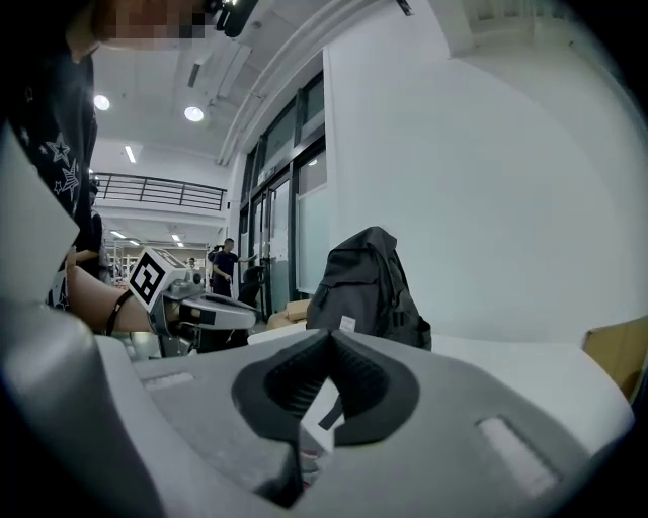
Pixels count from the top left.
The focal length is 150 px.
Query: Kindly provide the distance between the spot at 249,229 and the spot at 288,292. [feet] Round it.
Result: 6 ft
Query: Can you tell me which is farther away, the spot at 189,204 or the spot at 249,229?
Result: the spot at 189,204
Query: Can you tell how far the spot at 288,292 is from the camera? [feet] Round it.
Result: 7 ft
